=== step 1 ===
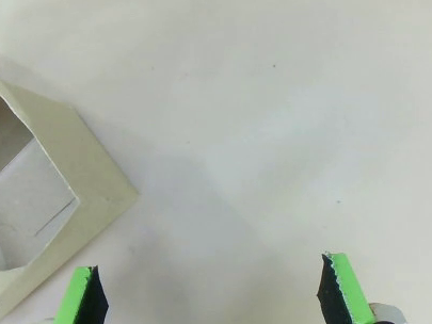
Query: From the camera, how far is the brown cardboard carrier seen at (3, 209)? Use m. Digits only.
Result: 0.258
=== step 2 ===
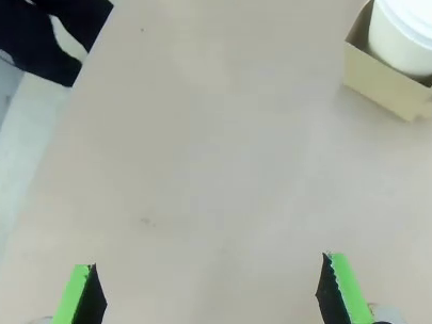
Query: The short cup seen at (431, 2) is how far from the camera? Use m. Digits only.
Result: 0.197
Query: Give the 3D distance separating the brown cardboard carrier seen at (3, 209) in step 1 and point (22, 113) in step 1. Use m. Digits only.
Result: 0.127
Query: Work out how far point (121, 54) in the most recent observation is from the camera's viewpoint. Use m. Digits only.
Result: 0.461
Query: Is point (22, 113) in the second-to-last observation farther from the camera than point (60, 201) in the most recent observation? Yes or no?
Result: no
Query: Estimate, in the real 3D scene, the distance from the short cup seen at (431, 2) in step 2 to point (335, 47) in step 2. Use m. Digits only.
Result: 0.193
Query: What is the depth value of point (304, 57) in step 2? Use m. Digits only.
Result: 0.396
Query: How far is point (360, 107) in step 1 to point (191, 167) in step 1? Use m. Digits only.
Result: 0.116
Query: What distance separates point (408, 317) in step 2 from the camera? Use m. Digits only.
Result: 0.321
